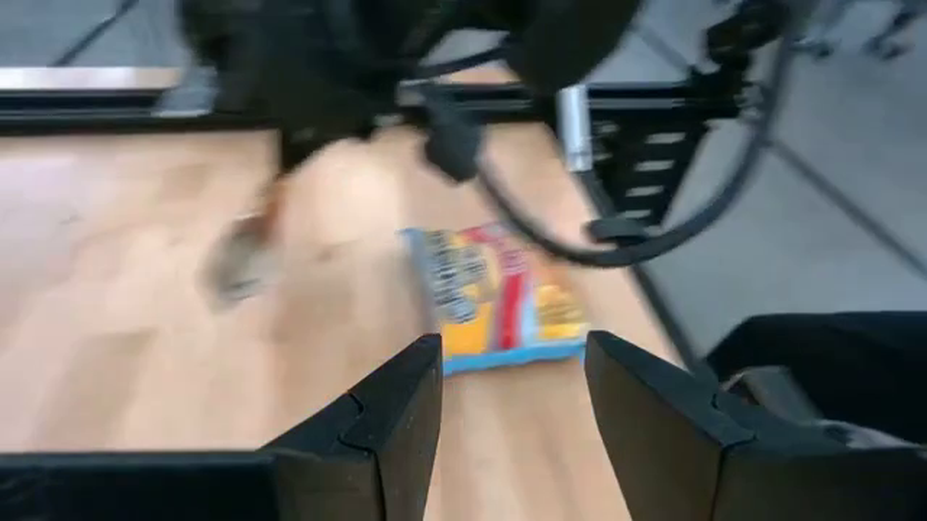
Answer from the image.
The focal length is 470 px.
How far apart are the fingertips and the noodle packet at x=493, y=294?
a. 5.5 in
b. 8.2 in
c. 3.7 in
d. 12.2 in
b. 8.2 in
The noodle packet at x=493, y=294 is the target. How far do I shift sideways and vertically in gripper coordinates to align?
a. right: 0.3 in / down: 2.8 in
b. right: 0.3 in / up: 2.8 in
a. right: 0.3 in / down: 2.8 in
